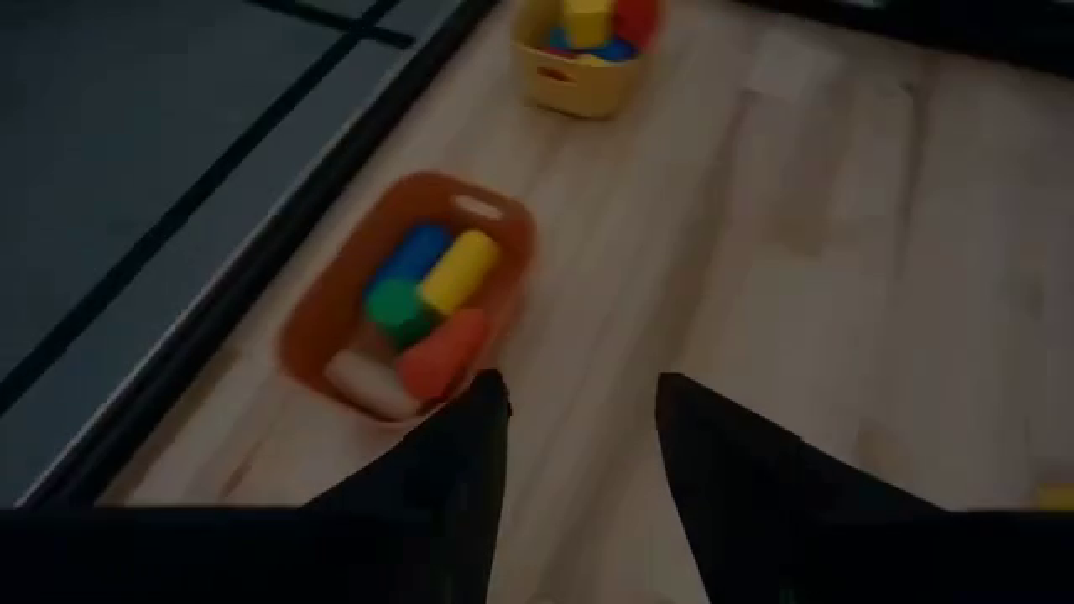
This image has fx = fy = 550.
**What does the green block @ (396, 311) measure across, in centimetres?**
Probably around 2.7 centimetres.

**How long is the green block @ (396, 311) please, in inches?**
About 1.5 inches.

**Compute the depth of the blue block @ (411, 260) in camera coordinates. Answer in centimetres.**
The camera is 34.4 centimetres from the blue block @ (411, 260).

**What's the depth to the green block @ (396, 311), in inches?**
11.4 inches from the camera.

